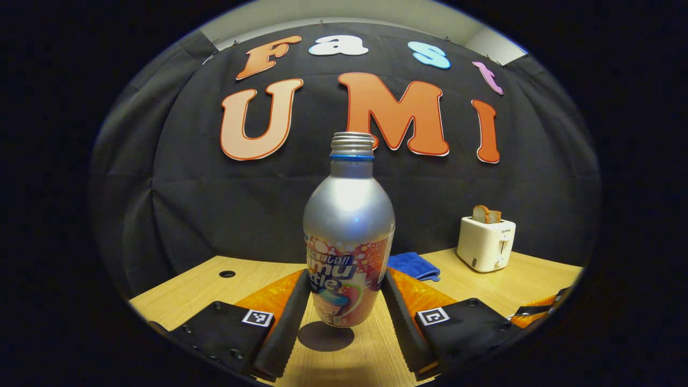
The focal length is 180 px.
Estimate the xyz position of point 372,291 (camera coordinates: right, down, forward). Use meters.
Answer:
(0.021, 0.079, 0.108)

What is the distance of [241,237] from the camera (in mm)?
460

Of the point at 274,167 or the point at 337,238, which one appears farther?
the point at 274,167

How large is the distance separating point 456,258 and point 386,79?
713mm

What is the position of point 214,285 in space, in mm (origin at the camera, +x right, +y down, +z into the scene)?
(-333, 260, 291)

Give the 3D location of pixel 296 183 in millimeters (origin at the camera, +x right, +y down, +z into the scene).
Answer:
(-126, -40, 449)

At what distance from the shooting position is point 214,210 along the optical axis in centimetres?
43.7

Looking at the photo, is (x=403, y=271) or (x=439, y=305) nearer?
(x=439, y=305)

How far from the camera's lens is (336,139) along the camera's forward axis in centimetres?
9.4

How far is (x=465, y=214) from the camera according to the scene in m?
0.498

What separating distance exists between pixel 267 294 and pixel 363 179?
0.345 feet

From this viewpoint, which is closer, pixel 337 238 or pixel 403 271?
pixel 337 238

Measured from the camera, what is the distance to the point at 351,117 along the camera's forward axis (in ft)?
1.401

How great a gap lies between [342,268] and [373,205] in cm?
4.6

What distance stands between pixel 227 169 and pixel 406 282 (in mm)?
535

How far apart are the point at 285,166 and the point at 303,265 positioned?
1.109 ft

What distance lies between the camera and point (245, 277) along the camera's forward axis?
1.219 feet

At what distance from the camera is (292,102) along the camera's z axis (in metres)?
0.417

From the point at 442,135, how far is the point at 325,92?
38.9 cm

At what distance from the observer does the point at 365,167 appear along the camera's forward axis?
94 millimetres

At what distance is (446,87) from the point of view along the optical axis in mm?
442
